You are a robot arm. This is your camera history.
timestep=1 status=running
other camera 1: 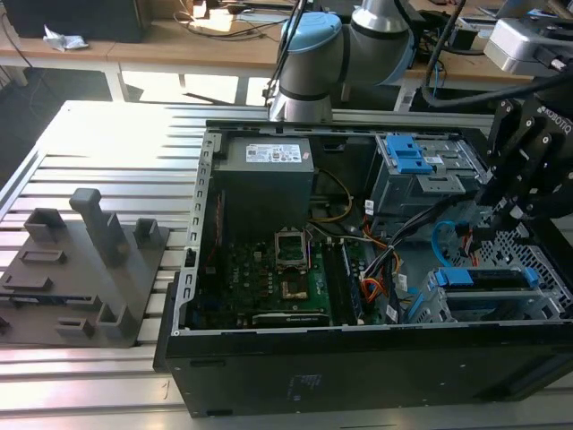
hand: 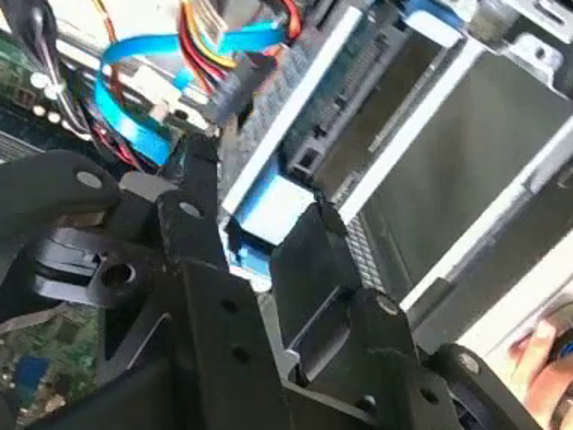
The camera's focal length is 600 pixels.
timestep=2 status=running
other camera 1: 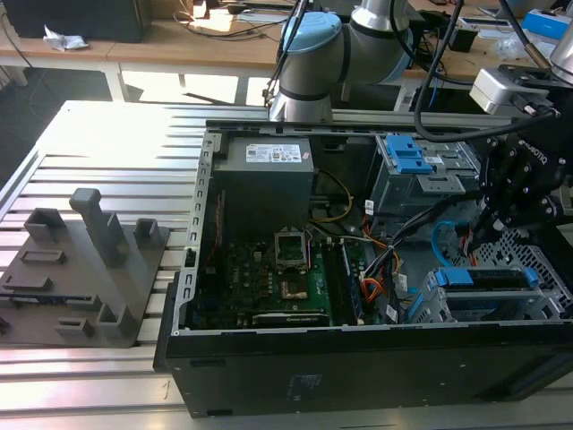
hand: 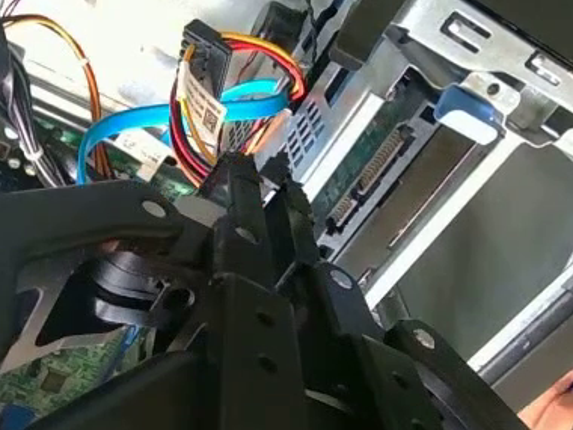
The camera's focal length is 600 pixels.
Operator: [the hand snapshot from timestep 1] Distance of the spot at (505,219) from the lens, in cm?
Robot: The spot at (505,219) has a depth from the camera of 22.2 centimeters.
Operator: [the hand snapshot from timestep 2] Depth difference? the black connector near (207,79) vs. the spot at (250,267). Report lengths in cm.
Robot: From the viewpoint, the black connector near (207,79) is farther than the spot at (250,267) by approximately 6.5 centimeters.
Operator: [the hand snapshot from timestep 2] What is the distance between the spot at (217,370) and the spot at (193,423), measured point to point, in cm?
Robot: Measured in 3D, the distance from the spot at (217,370) to the spot at (193,423) is 0.7 centimeters.
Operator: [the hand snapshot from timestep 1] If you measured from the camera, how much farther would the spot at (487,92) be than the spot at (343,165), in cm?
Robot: From the viewpoint, the spot at (487,92) is farther than the spot at (343,165) by approximately 7.2 centimeters.
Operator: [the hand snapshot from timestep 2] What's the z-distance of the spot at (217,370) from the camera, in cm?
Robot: The scene depth at the spot at (217,370) is 7.7 centimeters.
